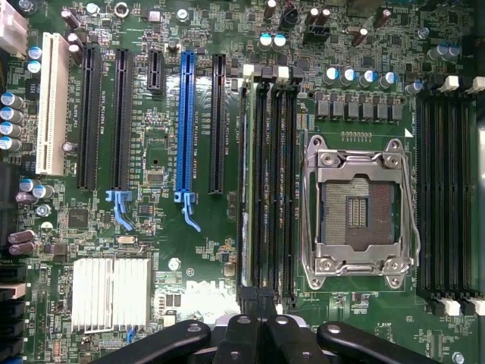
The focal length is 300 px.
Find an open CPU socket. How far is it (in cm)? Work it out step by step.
Position in the image: (360, 205)
Edge pixels: (359, 151), (359, 275)
Span in pixels = 275 − 151 = 124 px
Real span ≈ 8.4 cm
Depth = focal length × real span / span in pixels = 300 × 8.4 / 124 = 20.3 cm
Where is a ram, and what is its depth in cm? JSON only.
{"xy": [244, 183], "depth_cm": 19.1}
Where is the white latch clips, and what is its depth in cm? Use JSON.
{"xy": [250, 70], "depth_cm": 18.3}
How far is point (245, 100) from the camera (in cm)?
19.6
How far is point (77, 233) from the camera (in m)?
0.189
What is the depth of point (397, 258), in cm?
20.1
